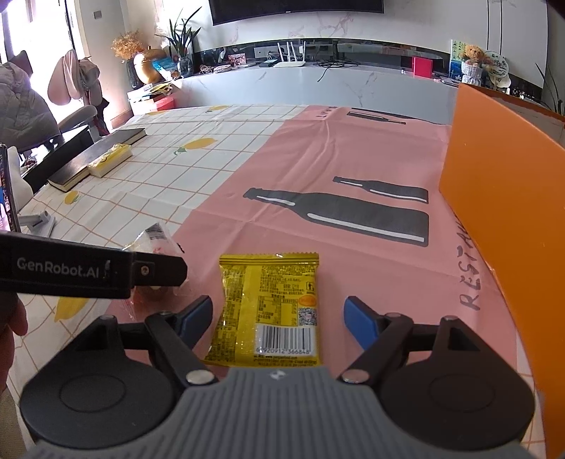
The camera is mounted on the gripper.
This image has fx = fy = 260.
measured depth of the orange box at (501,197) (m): 0.139
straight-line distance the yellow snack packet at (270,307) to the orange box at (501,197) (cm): 17.8
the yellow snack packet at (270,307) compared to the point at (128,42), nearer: yellow snack packet at (270,307)
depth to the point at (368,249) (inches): 7.5
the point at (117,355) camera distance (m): 0.057
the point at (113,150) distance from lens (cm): 37.1
